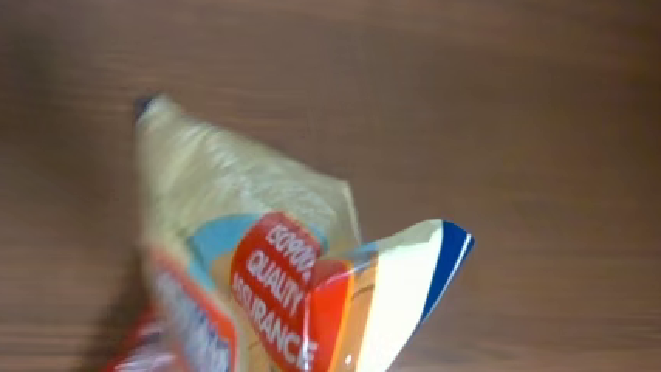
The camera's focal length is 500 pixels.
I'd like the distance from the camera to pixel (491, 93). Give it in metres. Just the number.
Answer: 0.465
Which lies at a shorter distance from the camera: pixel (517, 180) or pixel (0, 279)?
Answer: pixel (0, 279)
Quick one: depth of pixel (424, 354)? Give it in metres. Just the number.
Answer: 0.385
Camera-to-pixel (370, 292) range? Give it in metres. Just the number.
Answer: 0.085
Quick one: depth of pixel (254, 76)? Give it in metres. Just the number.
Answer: 0.380
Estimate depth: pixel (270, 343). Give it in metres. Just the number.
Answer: 0.089
